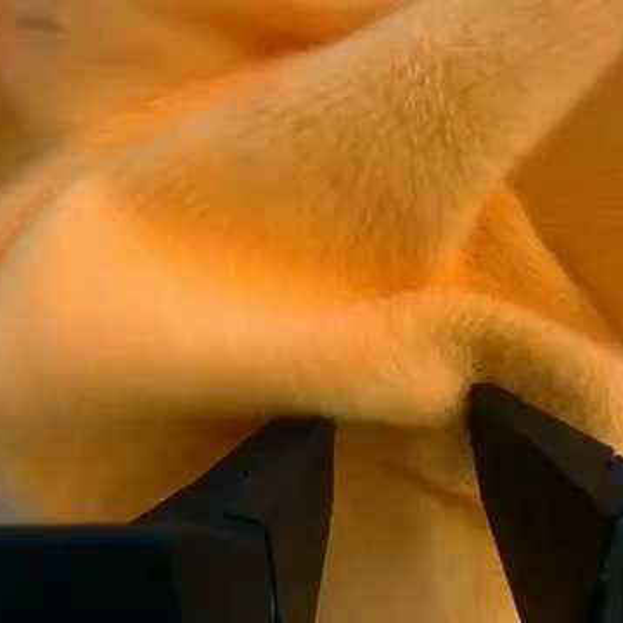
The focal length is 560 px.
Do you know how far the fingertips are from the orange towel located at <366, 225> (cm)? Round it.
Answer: 4 centimeters
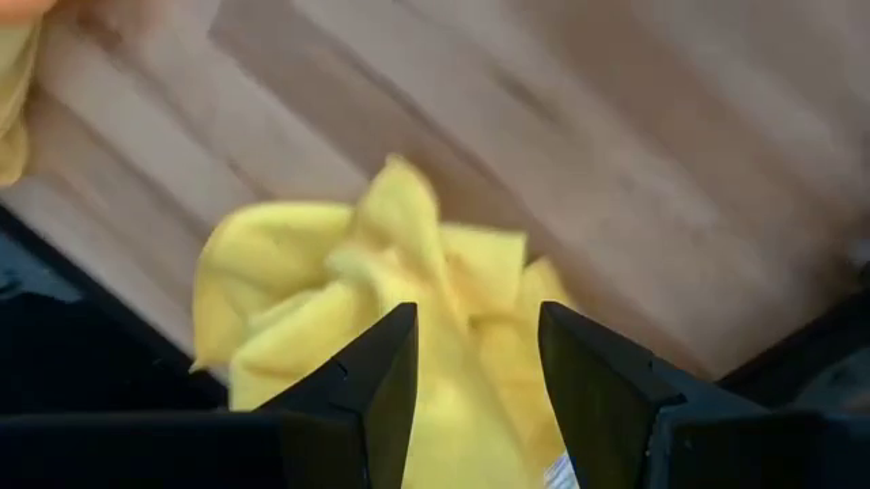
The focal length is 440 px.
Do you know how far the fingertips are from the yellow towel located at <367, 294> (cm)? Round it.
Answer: 8 centimeters
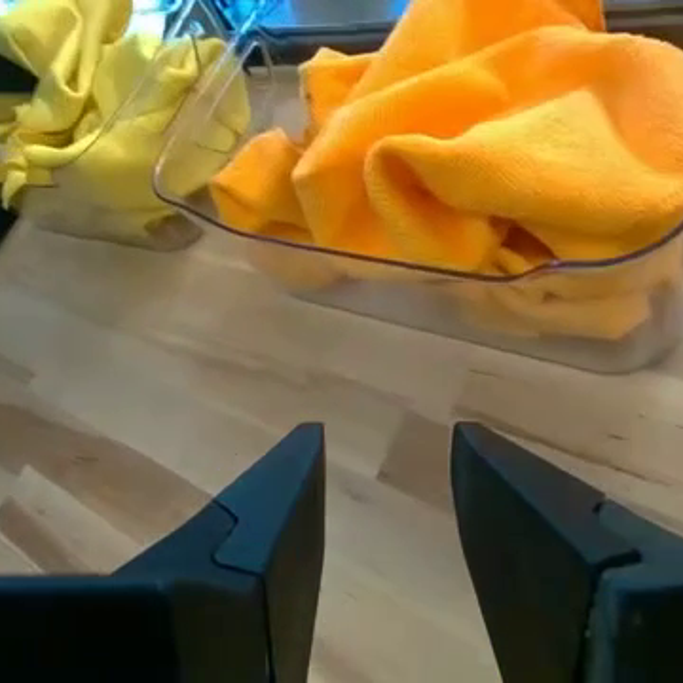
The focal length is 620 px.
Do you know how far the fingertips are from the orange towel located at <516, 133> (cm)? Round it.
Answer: 16 centimeters
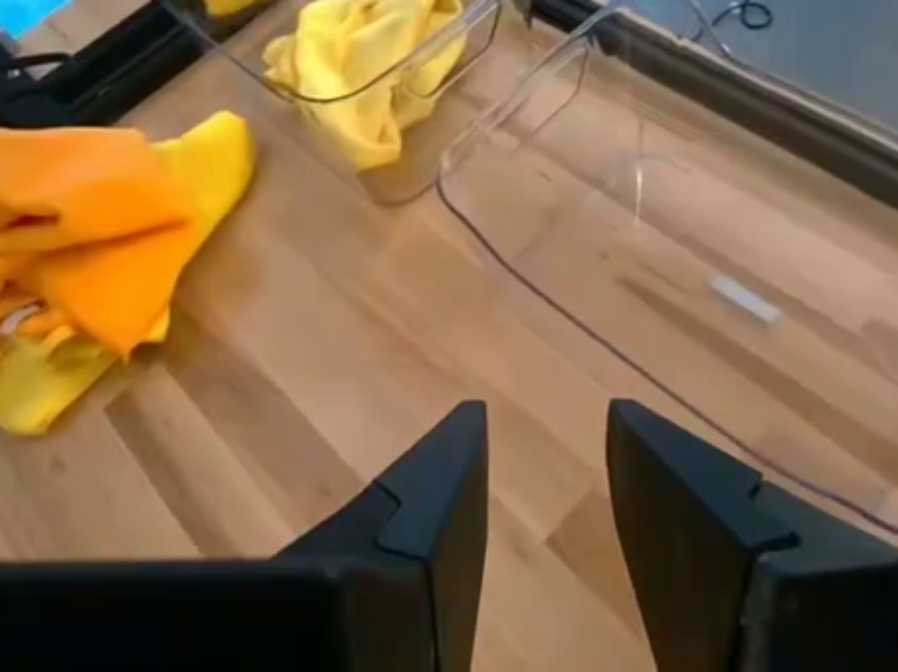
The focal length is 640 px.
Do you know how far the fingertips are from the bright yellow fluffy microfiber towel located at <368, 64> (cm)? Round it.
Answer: 39 centimeters
